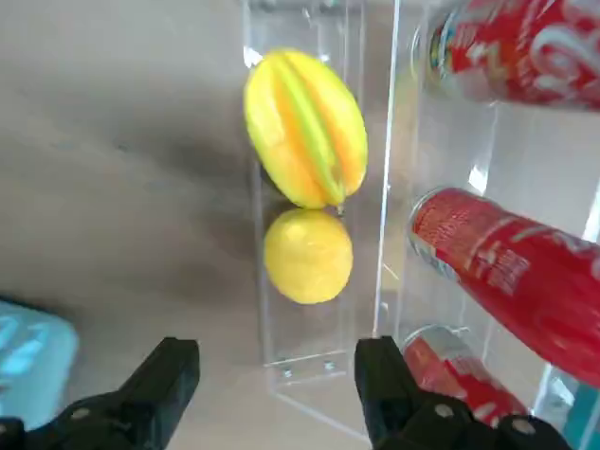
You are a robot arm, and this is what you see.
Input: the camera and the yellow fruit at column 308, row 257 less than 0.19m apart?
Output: Nope.
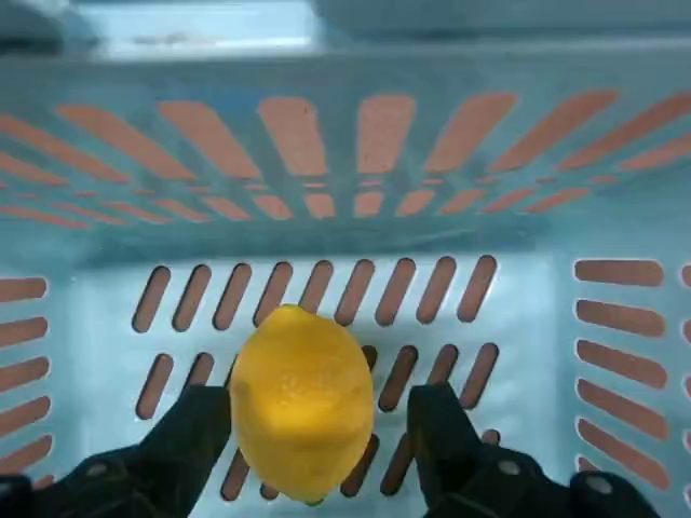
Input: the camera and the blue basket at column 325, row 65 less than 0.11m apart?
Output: Yep.
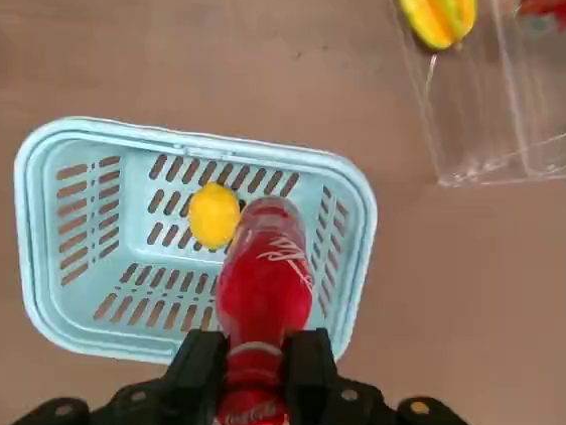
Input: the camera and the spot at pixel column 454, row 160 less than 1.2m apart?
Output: Yep.
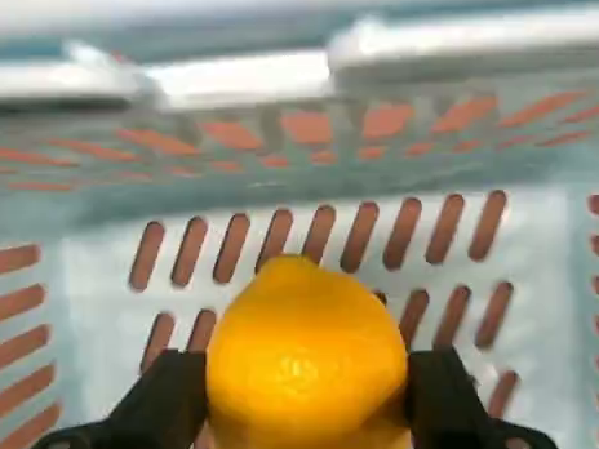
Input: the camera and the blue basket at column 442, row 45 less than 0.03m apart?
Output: Nope.
